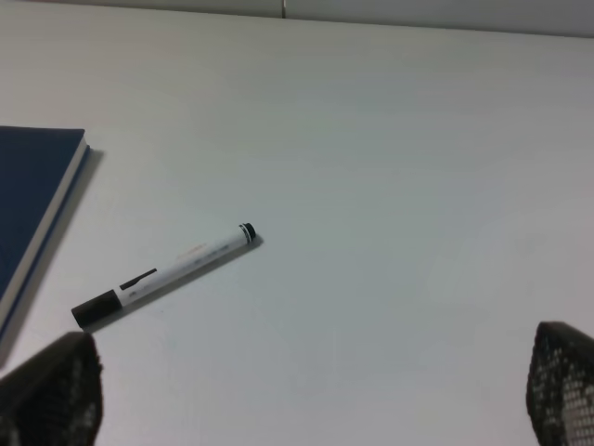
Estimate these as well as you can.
1. the depth at the white pen at (x=168, y=273)?
A: 88.5 cm B: 41.3 cm C: 190.0 cm
B
2. I'm trying to figure out how much farther back the spot at (x=60, y=66) is than the spot at (x=190, y=157). Any idea?
A: 9.3 cm B: 4.9 cm
A
3. From this vantage point, how far off is the spot at (x=157, y=212)?
A: 46.5 cm B: 13.1 cm C: 7.0 cm D: 24.7 cm
A
4. If I'm looking through this camera, how far away is the spot at (x=147, y=86)?
A: 57.8 cm B: 32.8 cm C: 101.8 cm
A
